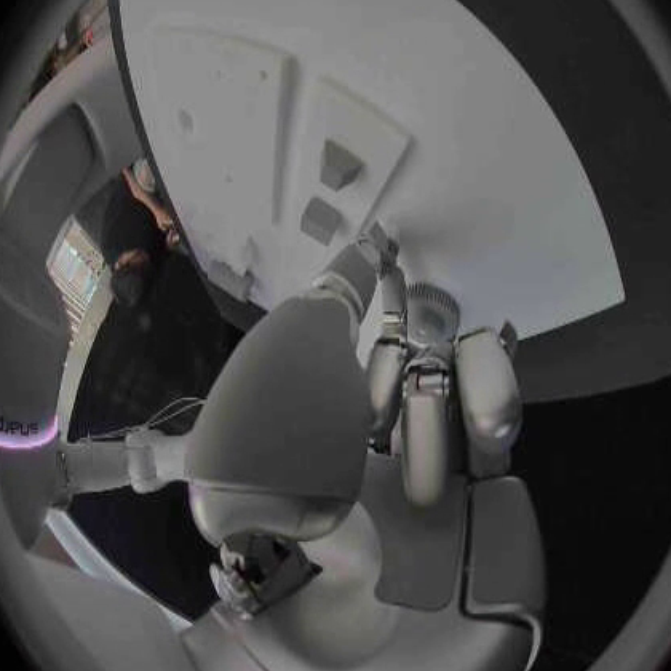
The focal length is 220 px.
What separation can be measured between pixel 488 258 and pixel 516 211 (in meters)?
0.034

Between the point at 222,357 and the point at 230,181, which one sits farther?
the point at 222,357

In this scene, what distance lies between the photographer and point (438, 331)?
165mm

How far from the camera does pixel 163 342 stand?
1178mm

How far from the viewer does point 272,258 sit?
223 mm

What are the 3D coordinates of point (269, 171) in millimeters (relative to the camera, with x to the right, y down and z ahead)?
(-46, -87, 127)

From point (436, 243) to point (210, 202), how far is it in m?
0.205

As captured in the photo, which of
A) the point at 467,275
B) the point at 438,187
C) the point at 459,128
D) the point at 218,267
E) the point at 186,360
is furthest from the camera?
the point at 186,360

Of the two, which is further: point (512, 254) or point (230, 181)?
point (230, 181)

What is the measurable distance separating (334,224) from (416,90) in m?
0.076

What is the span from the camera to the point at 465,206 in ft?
0.325

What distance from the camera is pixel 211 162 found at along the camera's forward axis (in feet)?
0.450

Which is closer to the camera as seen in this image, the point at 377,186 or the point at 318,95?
the point at 318,95

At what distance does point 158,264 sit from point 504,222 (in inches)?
67.72

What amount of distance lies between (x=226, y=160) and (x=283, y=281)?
0.134 m

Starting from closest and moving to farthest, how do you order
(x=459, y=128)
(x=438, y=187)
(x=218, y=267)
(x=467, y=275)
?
(x=459, y=128), (x=438, y=187), (x=467, y=275), (x=218, y=267)

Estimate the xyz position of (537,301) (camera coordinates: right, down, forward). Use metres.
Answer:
(0.146, -0.019, 0.115)

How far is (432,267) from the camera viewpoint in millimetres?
144

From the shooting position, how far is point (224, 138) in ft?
0.379

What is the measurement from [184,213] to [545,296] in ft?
1.180

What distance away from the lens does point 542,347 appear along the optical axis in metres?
0.153

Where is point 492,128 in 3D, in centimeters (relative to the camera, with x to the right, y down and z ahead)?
(6.8, -7.3, 6.3)

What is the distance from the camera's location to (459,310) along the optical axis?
0.157 metres
